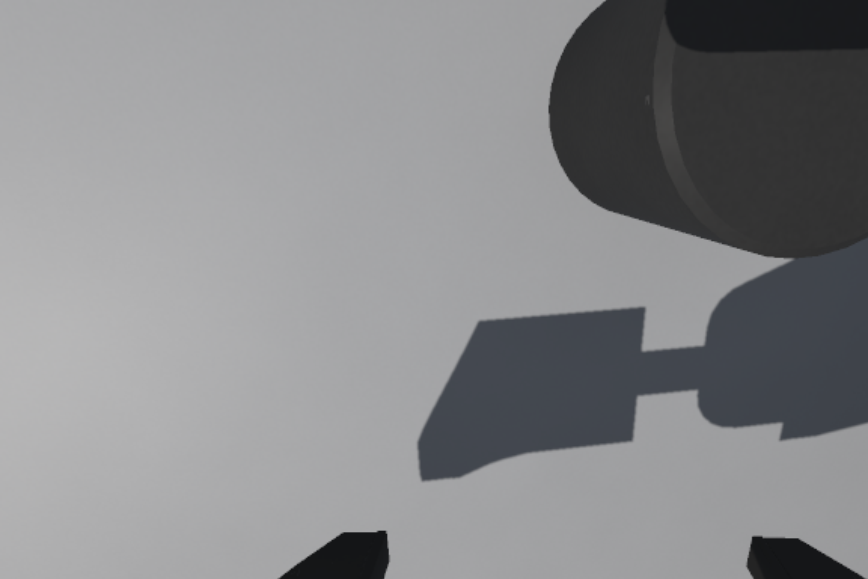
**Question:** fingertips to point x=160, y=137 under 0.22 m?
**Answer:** yes

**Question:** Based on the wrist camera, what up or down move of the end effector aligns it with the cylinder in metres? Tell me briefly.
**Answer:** 0.076 m up.

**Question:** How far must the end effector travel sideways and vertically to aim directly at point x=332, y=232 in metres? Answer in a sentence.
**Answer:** The offset is 0.045 m left and 0.057 m up.

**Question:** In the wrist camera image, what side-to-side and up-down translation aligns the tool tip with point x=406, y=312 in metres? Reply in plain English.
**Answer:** Needs 0.033 m left and 0.042 m up to point at point x=406, y=312.

